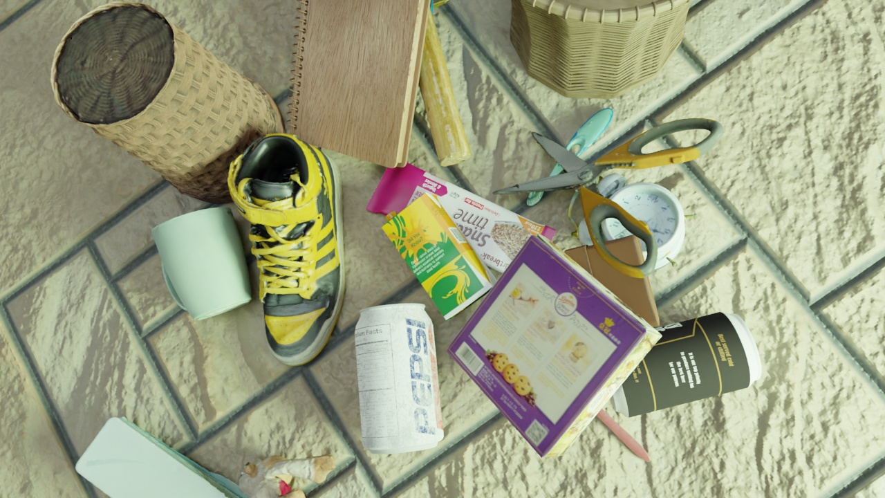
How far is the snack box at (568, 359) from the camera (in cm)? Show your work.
Edges: (602, 284), (499, 411)
True size across the view ≈ 14.9 cm
Apparent size = √((602 − 499)² + (411 − 284)²) = 164 px
Focal length ≈ 630 px
Distance from the camera = focal length × true size / apparent size = 630 × 14.9 / 164 = 57.2 cm
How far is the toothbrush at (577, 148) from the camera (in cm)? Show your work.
Edges: (613, 109), (526, 201)
True size across the view ≈ 13.3 cm
Apparent size = √((613 − 526)² + (201 − 109)²) = 127 px
Distance from the camera = focal length × true size / apparent size = 630 × 13.3 / 127 = 66.0 cm
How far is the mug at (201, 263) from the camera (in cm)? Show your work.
Edges: (187, 213), (216, 315)
True size across the view ≈ 11.5 cm
Apparent size = √((216 − 187)² + (315 − 213)²) = 106 px
Distance from the camera = focal length × true size / apparent size = 630 × 11.5 / 106 = 68.3 cm
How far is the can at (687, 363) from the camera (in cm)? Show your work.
Edges: (612, 397), (761, 359)
True size across the view ≈ 14.1 cm
Apparent size = √((761 − 612)² + (397 − 359)²) = 154 px
Distance from the camera = focal length × true size / apparent size = 630 × 14.1 / 154 = 57.7 cm
